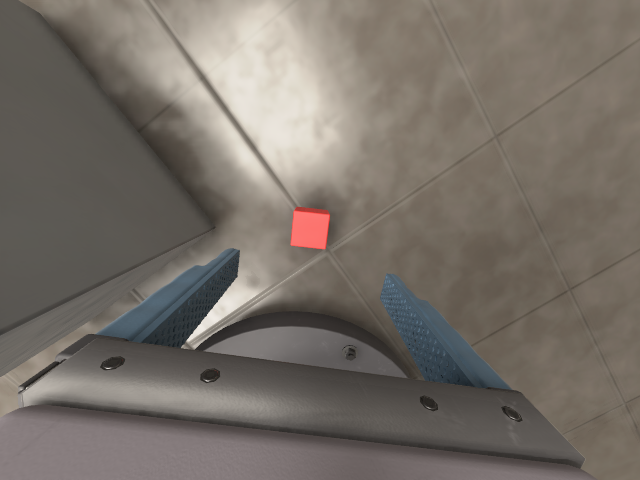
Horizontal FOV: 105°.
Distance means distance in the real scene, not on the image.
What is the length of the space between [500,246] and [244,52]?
480 millimetres

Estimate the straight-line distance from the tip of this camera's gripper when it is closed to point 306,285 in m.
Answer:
0.213

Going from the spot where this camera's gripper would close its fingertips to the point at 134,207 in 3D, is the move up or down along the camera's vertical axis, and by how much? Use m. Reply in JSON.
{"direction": "up", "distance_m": 0.062}

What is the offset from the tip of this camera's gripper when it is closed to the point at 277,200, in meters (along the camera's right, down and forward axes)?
(-0.058, -0.089, 0.172)

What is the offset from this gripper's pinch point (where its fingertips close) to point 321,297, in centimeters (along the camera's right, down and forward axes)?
(0.9, 6.8, 21.3)

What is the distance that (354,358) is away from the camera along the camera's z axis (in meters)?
0.385

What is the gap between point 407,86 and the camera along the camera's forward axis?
1.132 ft

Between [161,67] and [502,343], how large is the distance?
0.697 m

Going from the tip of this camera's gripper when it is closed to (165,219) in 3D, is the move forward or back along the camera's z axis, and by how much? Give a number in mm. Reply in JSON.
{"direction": "forward", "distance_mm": 79}

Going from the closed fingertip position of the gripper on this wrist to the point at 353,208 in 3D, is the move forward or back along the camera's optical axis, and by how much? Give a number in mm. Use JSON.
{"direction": "forward", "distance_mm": 178}

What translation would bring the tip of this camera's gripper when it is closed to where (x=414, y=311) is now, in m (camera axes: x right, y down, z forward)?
(0.063, 0.014, -0.058)

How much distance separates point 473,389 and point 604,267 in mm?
552

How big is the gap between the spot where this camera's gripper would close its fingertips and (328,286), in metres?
0.215

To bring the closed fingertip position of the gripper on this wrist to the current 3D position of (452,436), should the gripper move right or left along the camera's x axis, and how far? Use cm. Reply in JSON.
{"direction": "right", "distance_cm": 3.8}

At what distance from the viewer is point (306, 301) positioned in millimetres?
420

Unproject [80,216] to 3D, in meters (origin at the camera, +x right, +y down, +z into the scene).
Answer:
(-0.187, -0.018, 0.194)

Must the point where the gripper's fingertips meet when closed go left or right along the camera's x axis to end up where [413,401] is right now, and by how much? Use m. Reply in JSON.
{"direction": "right", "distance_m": 0.032}

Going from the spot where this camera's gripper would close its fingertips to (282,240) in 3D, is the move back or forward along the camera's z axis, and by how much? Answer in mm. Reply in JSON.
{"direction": "forward", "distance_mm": 187}

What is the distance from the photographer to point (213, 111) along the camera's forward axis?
34.7 centimetres

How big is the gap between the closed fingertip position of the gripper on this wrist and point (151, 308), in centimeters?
12.1
